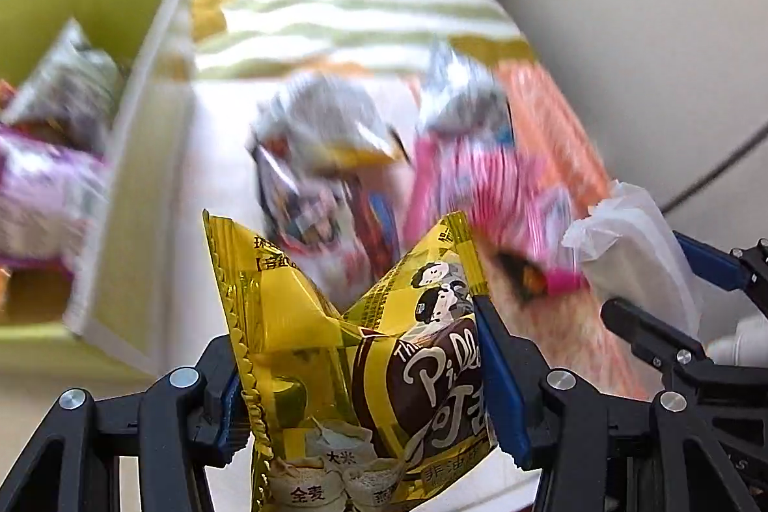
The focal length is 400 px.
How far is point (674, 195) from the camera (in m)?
0.64
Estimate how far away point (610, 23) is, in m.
0.73
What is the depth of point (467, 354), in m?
0.09
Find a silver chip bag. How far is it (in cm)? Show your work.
Position in the image: (463, 97)
Edge pixels: (421, 86), (506, 98)
Apparent size = sqrt((506 - 421)**2 + (98 - 86)**2) = 86 px
True size ~ 7.4 cm
Distance from the camera = focal length * true size / apparent size = 400 * 7.4 / 86 = 34.4 cm
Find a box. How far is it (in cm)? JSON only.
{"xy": [133, 9], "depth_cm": 27.5}
